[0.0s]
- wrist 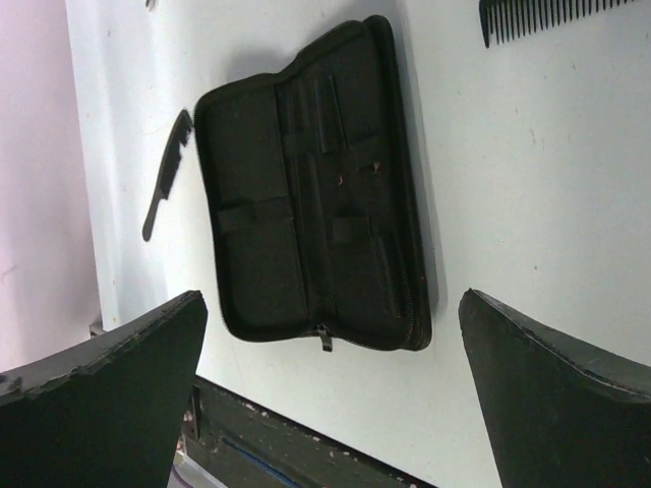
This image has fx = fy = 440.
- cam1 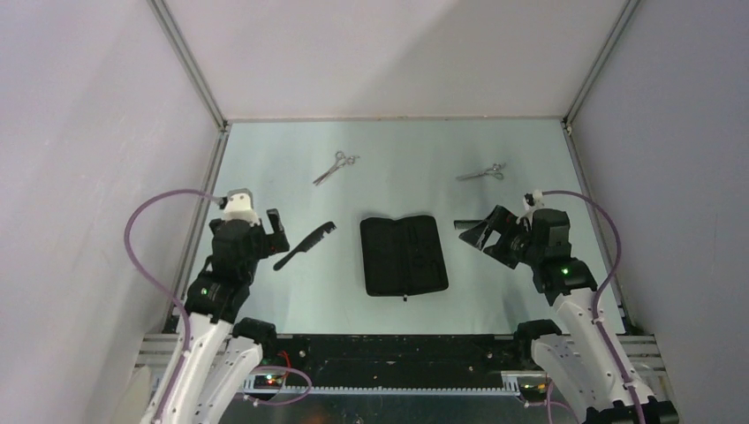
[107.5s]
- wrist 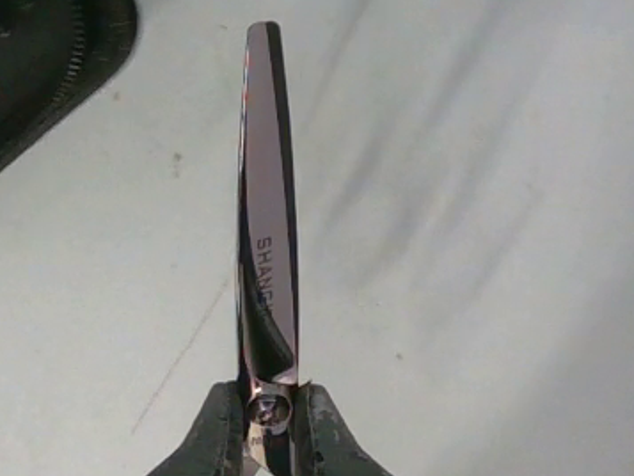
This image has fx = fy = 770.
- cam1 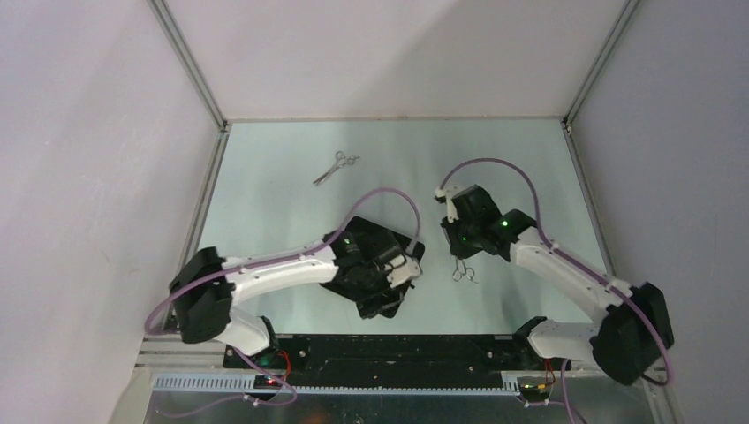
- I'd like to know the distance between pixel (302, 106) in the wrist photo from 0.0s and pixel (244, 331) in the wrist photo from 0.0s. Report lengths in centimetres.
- Somewhere around 20.2 cm.
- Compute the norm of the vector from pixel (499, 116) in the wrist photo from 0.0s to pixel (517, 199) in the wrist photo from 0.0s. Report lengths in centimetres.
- Roughly 4.8 cm in a straight line.
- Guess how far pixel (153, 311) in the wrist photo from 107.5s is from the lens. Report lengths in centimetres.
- About 24.4 cm from the camera.
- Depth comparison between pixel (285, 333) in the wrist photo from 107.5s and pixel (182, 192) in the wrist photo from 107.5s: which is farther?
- The farther one is pixel (182, 192) in the wrist photo from 107.5s.
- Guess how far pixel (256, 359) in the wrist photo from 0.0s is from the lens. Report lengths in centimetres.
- It's 44.5 cm away.
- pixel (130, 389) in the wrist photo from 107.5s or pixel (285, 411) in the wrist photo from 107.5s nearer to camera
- Pixel (285, 411) in the wrist photo from 107.5s is in front.
